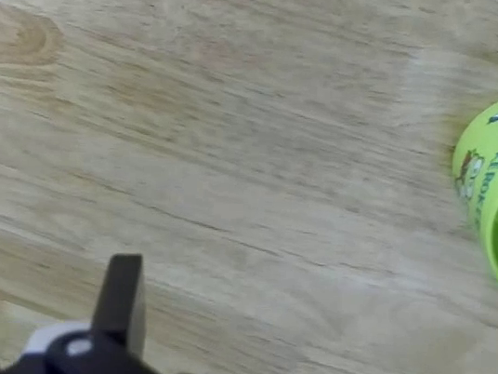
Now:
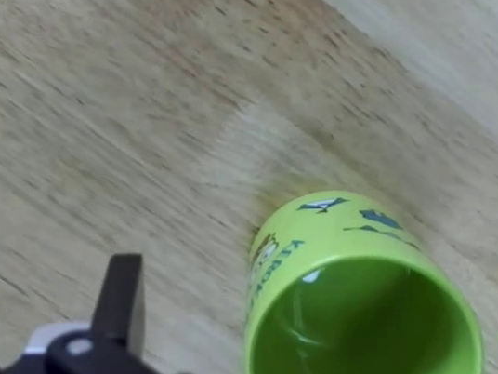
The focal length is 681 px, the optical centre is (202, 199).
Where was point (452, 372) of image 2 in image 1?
out of view
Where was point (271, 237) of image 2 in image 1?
[473, 153]
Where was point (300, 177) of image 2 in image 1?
[479, 94]
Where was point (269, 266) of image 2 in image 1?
[484, 179]
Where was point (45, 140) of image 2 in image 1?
[260, 133]
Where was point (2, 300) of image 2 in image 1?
[262, 265]
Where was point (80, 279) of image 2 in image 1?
[319, 231]
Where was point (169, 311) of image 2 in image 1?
[398, 235]
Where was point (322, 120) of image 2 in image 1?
[486, 42]
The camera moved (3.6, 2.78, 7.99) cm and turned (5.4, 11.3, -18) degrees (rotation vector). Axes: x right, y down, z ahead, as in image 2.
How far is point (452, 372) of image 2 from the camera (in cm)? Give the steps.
In image 1: out of view, so can't triangulate
Depth by eye ≈ 25.9 cm
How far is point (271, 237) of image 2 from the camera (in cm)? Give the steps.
In image 1: (473, 153)
Lens distortion: small
Corrected for the turn = (473, 153) rotated by (-5.4, -11.3, 18) degrees = (321, 278)
Parallax in x = 321 − 271 = 50 px
Pixels from centre = 321 − 202 = 119 px
Depth = (focal length × move right − pixels from centre × move ahead) / parallax = (681 × 3.6 − 119 × 7.99) / 50 = (2451.6 − 950.81) / 50 = 1500.79 / 50 = 30.0 cm
